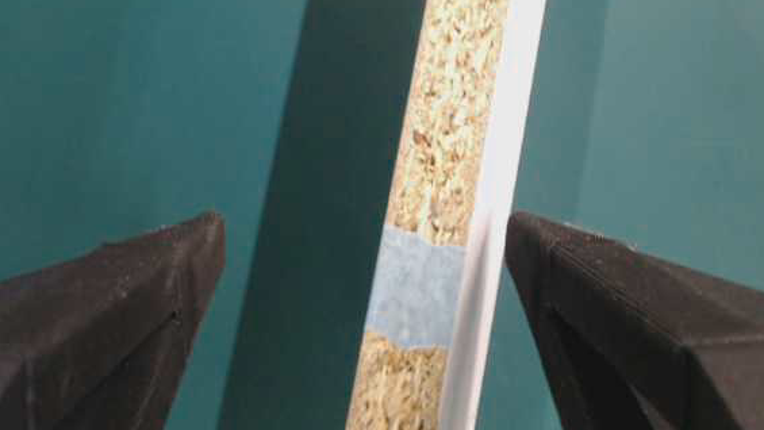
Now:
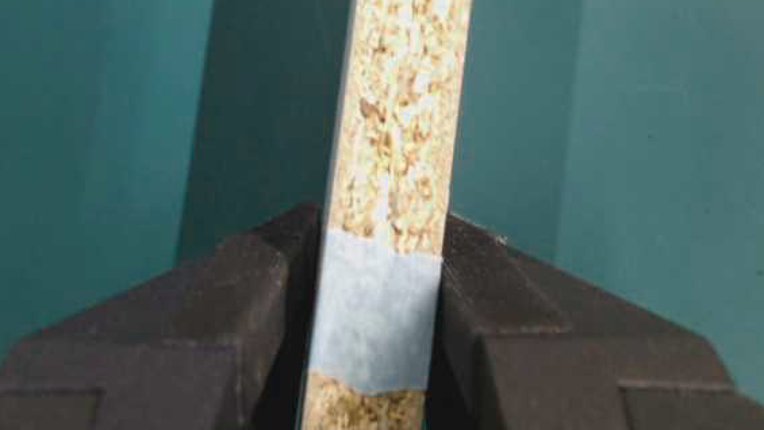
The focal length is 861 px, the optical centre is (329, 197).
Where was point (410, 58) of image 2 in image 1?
[452, 100]
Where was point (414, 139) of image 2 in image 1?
[452, 160]
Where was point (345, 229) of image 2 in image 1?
[396, 225]
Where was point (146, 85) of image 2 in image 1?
[229, 119]
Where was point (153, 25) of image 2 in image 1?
[238, 69]
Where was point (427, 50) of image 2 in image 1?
[466, 93]
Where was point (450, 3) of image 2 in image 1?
[485, 58]
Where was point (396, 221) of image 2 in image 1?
[435, 220]
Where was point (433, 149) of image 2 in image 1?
[465, 167]
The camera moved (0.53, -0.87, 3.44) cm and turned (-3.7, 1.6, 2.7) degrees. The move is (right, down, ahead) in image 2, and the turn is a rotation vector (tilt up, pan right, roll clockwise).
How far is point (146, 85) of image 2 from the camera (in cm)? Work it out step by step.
Same point in image 1: (229, 119)
Lens distortion: small
Without the rotation = (229, 119) rotated by (3.7, -1.6, -2.7) degrees = (199, 68)
Shift in x = 199 - 146 = 53 px
Pixels from centre = 199 - 329 = -130 px
Depth = (focal length · move right - pixels from centre · move ahead) / shift = (861 · 0.53 - (-130) · 3.44) / 53 = (456.33 - (-447.2)) / 53 = 903.53 / 53 = 17.0 cm
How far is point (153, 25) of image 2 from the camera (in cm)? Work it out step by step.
Same point in image 1: (238, 69)
Lens distortion: small
Without the rotation = (238, 69) rotated by (3.7, -1.6, -2.7) degrees = (205, 16)
Shift in x = 205 - 153 = 52 px
Pixels from centre = 205 - 329 = -124 px
Depth = (focal length · move right - pixels from centre · move ahead) / shift = (861 · 0.53 - (-124) · 3.44) / 52 = (456.33 - (-426.56)) / 52 = 882.89 / 52 = 17.0 cm
